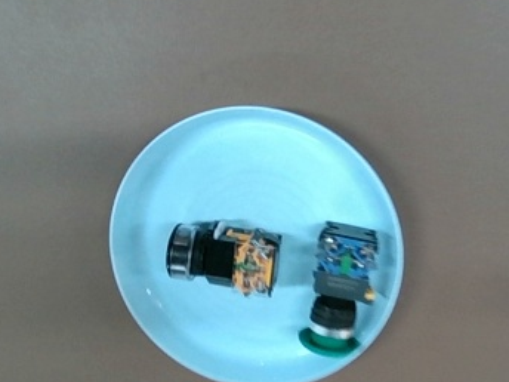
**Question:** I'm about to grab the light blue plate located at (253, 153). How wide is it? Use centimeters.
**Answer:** 18.4 centimeters

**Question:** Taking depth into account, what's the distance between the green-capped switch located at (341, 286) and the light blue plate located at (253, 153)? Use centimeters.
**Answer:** 9.7 centimeters

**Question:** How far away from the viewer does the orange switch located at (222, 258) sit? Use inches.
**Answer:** 13.7 inches

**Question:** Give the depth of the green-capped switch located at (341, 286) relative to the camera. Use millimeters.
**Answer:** 344 millimeters

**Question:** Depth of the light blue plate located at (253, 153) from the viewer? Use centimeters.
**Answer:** 35.3 centimeters

